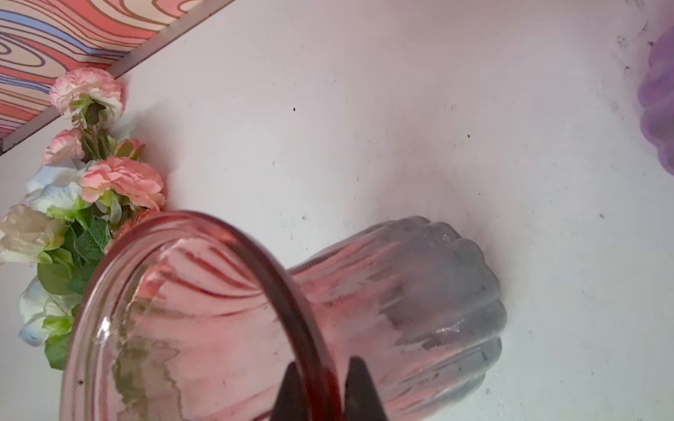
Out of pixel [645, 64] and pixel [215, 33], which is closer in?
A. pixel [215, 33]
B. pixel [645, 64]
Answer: B.
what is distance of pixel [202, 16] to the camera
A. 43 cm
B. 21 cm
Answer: A.
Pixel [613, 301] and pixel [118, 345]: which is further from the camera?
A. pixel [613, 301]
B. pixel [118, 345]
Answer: A.
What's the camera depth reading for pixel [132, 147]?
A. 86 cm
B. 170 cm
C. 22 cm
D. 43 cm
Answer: D.
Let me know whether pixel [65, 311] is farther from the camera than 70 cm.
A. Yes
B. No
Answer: B.
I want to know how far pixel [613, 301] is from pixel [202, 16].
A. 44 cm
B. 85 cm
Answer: A.
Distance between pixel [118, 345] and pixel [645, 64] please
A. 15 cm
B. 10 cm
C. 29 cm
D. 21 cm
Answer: C.
